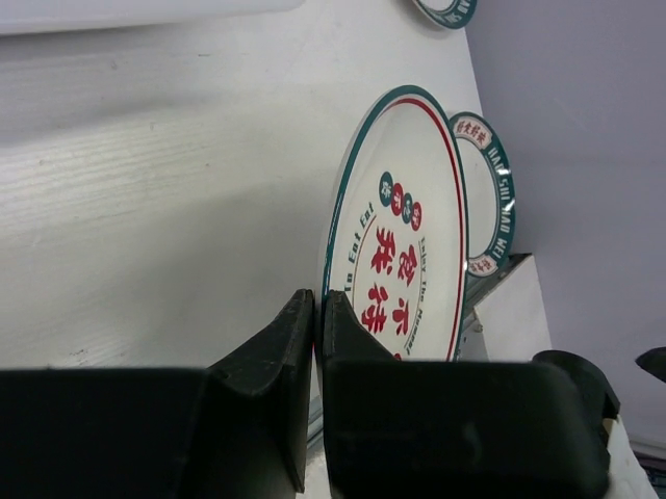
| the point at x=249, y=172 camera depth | 11.4 in |
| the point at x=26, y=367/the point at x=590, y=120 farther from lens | the point at x=590, y=120 |
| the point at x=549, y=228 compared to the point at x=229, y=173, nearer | the point at x=229, y=173 |
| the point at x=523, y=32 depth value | 20.3 in |
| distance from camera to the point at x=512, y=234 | 20.3 in |
